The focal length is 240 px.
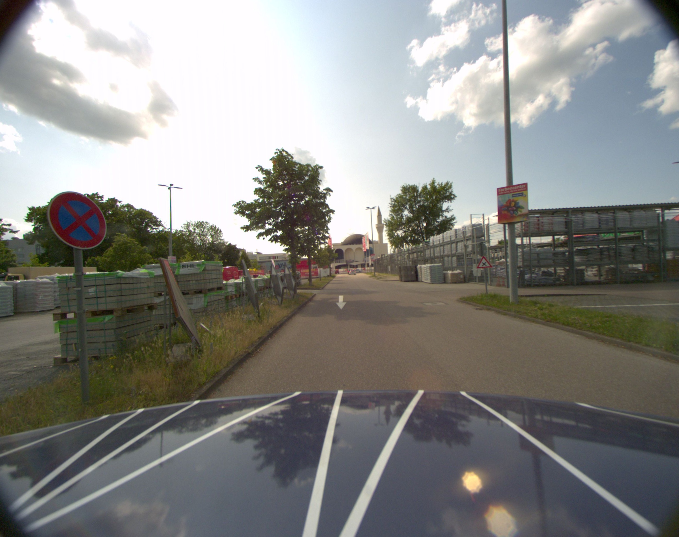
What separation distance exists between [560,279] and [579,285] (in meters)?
0.92

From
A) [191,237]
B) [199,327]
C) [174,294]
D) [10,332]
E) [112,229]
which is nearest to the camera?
[199,327]

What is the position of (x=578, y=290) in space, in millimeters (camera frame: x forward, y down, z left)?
(12883, 1026, -12817)

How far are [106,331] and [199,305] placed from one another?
2716mm

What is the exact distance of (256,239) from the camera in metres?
13.8

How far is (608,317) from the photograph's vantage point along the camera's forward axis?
586cm

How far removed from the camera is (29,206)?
5563 cm

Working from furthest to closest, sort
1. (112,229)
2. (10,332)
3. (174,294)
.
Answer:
(112,229)
(10,332)
(174,294)

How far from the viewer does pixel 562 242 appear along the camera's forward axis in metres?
14.5

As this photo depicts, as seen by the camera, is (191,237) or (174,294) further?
(191,237)

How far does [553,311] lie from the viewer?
22.9 ft

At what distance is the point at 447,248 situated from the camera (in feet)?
79.3

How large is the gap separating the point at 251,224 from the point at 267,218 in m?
1.04

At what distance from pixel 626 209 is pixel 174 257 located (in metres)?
39.4

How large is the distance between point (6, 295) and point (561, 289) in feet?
95.4

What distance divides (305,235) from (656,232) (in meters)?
22.1

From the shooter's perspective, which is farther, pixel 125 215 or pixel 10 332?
pixel 125 215

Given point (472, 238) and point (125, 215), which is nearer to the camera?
point (472, 238)

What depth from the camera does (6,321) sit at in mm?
11483

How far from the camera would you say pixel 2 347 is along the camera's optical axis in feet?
22.1

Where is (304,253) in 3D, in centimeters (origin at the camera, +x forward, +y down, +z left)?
(1933, -143, 299)

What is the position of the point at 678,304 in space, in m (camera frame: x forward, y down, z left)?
(8.18, 1.14, -11.59)

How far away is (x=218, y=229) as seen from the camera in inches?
2942
